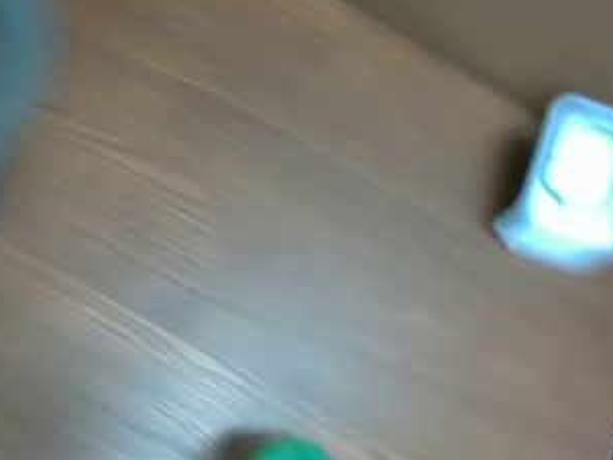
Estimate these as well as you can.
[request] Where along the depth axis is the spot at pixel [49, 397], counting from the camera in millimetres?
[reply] 485
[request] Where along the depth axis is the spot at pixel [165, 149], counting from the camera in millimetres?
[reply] 566
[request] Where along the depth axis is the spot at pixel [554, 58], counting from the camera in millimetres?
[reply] 646
